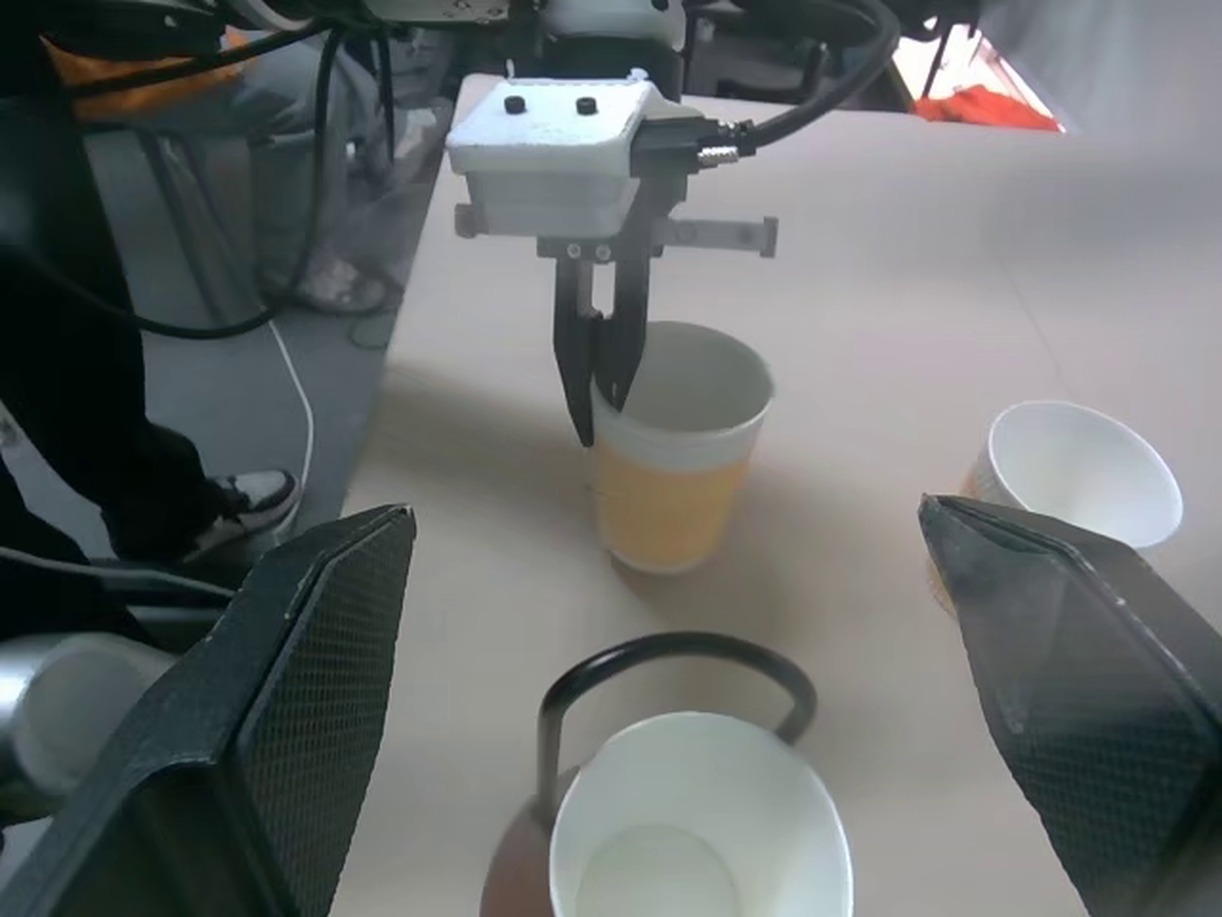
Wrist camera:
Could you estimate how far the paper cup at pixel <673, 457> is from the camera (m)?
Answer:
0.279
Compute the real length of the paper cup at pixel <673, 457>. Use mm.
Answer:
107
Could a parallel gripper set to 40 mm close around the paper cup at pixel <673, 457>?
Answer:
No
